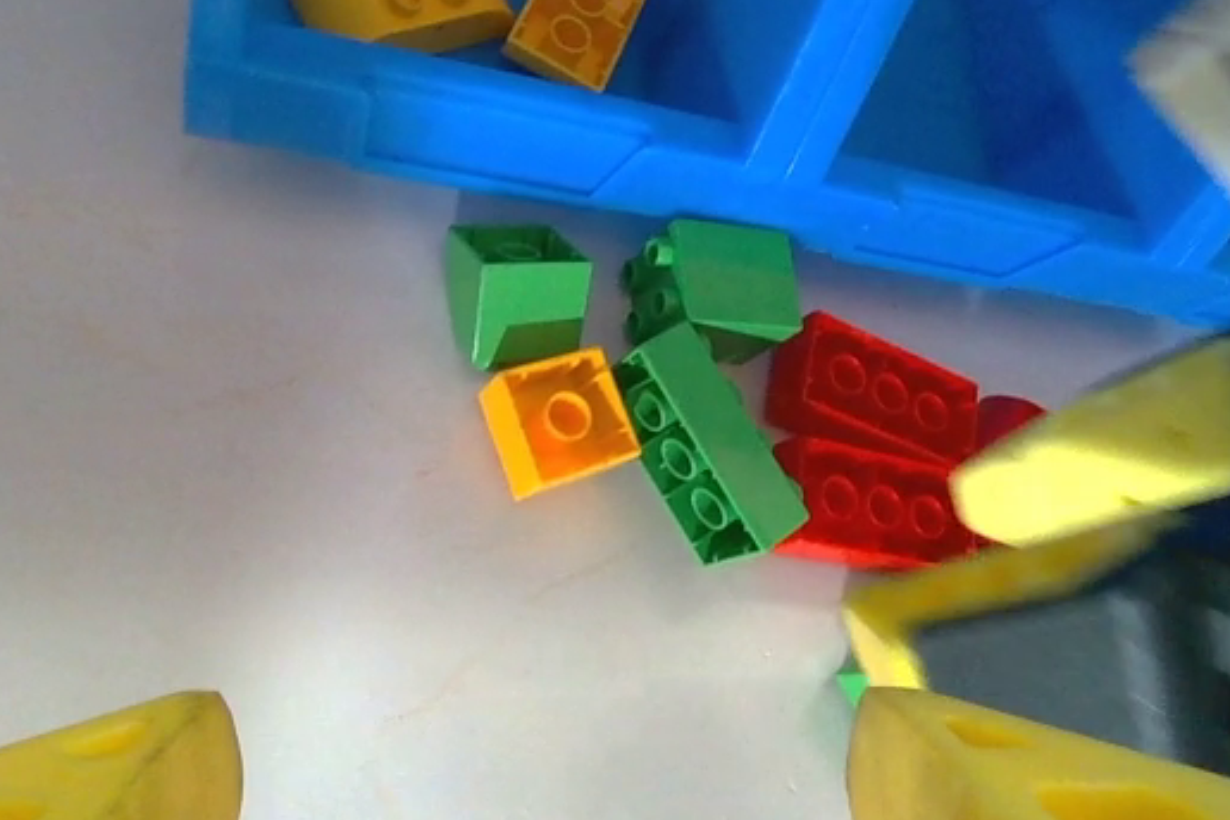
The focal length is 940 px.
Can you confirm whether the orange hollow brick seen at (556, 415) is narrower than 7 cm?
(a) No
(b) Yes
b
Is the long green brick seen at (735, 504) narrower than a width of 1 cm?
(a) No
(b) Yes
a
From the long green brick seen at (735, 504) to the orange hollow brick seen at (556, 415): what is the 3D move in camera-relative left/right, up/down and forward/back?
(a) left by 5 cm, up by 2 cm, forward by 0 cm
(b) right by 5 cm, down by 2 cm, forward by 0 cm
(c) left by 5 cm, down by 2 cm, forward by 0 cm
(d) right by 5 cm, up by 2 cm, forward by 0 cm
a
